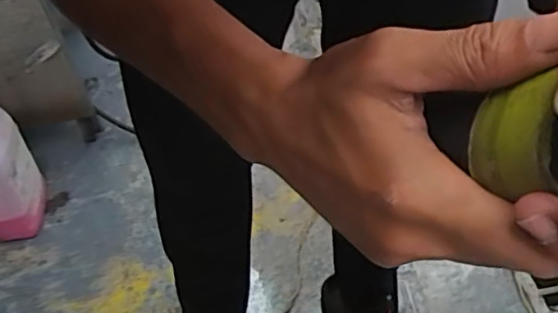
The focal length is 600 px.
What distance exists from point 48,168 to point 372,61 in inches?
48.78

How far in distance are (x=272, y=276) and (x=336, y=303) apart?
149mm

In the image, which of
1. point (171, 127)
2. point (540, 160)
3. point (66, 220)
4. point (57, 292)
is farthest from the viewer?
point (66, 220)

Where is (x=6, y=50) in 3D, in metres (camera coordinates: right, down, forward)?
(-0.565, -0.220, 1.227)

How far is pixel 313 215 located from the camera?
4.240 feet

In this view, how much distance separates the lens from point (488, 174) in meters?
0.21

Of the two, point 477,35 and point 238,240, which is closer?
point 477,35

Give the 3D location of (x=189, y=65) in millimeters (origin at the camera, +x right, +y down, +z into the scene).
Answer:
(-46, -46, 304)

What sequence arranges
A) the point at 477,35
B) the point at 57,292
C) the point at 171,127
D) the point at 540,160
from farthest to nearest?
the point at 57,292, the point at 171,127, the point at 477,35, the point at 540,160

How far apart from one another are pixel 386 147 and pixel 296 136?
4.9 centimetres

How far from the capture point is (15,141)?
1.20 m

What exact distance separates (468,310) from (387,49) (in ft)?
3.22

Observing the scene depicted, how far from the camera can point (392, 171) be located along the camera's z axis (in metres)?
0.22

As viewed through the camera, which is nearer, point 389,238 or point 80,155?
point 389,238

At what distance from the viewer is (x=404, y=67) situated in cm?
22.4

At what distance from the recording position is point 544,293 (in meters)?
1.12

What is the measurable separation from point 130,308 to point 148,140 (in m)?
0.52

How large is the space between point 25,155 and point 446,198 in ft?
3.96

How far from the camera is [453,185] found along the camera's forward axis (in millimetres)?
216

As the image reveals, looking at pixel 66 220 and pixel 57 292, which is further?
pixel 66 220

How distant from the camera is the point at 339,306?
104.6 centimetres

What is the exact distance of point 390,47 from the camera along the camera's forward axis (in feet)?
0.75

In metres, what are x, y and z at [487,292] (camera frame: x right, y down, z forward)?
(0.389, 0.254, 1.126)
